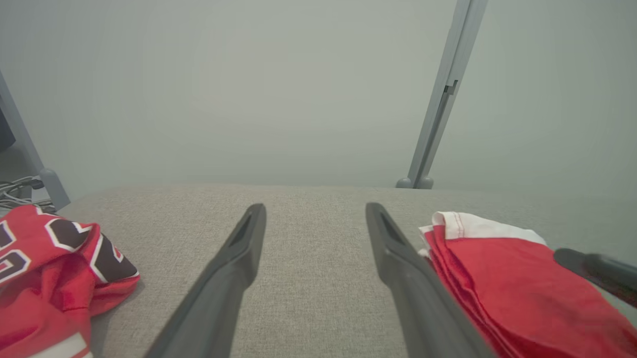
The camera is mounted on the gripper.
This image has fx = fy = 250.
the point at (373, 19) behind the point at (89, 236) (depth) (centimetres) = 35.6
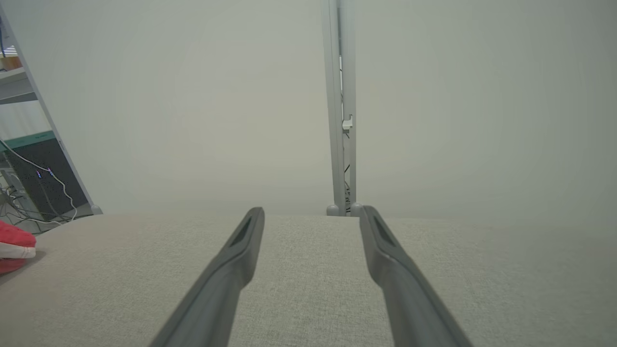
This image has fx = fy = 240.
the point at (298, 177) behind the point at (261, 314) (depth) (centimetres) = 47.5
